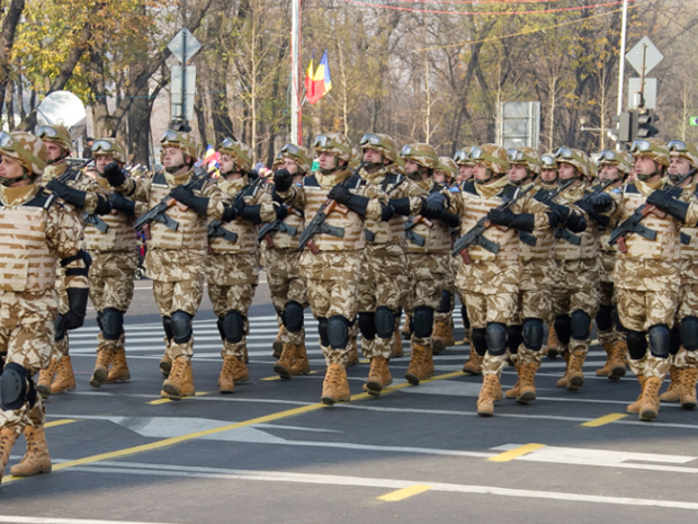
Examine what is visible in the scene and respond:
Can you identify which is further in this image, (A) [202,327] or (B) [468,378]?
(A) [202,327]

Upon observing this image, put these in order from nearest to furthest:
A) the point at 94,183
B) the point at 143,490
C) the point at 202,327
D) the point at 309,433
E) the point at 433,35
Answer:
the point at 143,490
the point at 309,433
the point at 94,183
the point at 202,327
the point at 433,35

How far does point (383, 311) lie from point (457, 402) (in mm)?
1195

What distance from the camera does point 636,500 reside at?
295 inches

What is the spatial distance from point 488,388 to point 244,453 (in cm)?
242

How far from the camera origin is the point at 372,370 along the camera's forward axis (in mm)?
11595

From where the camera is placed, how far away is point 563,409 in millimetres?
10845

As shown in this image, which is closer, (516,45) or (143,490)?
(143,490)

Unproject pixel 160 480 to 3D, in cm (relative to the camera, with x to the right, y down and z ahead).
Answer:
(-111, 129, 804)

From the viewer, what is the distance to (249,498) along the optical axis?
7516 millimetres

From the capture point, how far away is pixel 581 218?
36.0 ft

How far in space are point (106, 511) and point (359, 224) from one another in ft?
15.0

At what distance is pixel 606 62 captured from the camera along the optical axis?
2253 inches

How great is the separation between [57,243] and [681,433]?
464 centimetres

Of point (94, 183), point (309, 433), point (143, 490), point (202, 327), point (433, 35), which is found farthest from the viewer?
point (433, 35)

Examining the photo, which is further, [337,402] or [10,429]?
[337,402]

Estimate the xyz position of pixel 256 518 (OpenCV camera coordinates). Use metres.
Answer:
(-0.48, 1.33, 7.01)

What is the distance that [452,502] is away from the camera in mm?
7451

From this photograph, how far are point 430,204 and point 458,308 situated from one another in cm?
961

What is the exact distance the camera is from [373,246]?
40.8 feet

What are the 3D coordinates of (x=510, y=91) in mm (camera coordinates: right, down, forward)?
(6677, -7027, 55933)

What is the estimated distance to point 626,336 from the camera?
1062cm

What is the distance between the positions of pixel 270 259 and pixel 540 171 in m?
2.66
